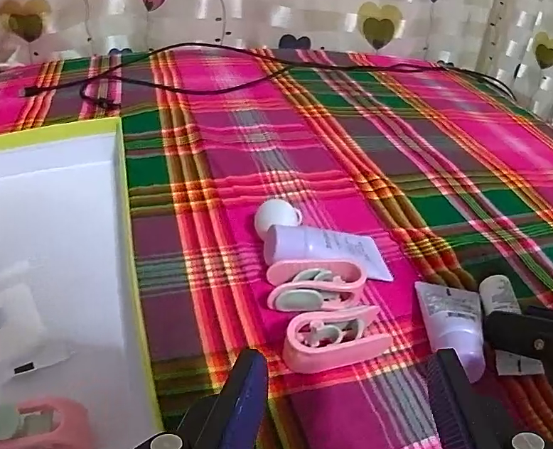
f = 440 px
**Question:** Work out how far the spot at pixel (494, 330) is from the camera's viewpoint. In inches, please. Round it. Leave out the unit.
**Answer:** 7

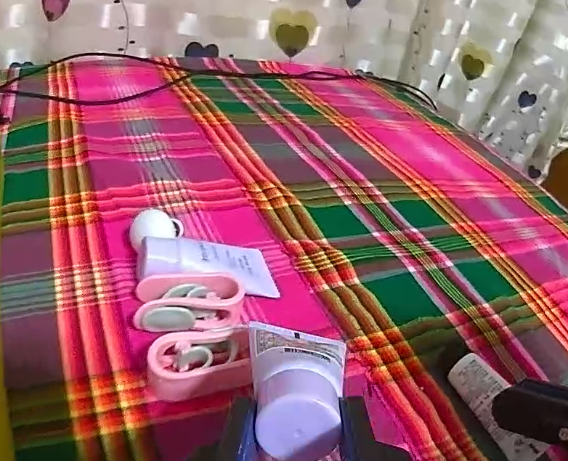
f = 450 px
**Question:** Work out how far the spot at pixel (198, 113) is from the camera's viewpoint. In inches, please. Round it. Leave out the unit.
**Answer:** 16

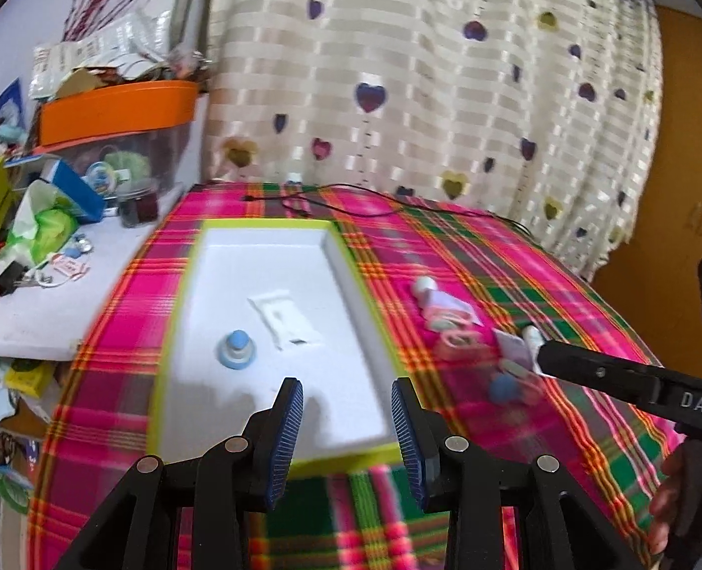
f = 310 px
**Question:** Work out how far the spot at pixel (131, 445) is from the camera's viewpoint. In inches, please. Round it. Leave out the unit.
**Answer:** 5

